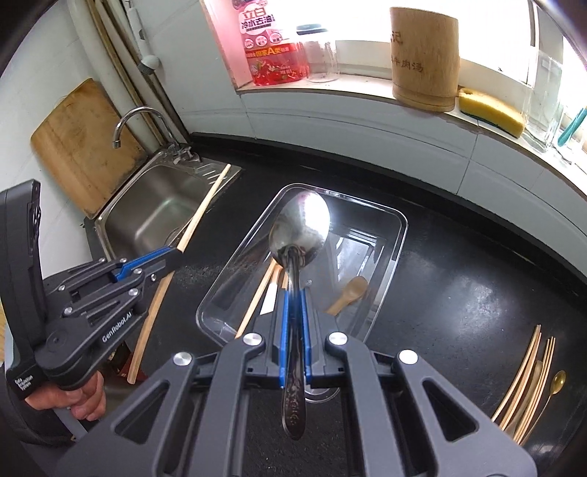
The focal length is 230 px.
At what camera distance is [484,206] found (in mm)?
266

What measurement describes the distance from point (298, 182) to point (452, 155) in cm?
28.8

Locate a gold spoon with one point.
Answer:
(557,382)

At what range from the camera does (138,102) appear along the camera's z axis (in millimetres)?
569

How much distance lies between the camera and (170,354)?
291mm

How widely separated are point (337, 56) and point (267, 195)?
30.3cm

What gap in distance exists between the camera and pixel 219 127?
1.775 feet

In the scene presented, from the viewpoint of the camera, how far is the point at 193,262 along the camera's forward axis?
38.2 centimetres

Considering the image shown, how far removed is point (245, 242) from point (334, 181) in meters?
0.207

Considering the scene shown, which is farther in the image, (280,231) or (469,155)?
(469,155)

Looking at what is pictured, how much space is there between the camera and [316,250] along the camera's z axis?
153 millimetres

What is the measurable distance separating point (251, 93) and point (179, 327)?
1.500 feet

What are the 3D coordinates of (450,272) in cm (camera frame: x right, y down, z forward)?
(22.9, 4.6, 27.3)

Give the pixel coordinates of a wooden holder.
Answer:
[425, 59]

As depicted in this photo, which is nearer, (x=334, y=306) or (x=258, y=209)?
(x=334, y=306)

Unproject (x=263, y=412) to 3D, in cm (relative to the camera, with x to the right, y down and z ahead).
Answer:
(-4.0, 22.2, 22.6)

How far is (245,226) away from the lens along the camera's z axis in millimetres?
401

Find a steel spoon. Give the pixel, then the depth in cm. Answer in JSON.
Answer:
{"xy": [299, 228], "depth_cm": 15.5}

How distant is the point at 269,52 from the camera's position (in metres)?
0.289

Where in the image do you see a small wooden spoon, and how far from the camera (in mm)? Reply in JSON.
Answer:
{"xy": [349, 289], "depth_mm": 290}

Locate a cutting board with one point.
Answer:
[80, 146]

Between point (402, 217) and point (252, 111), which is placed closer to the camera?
point (402, 217)
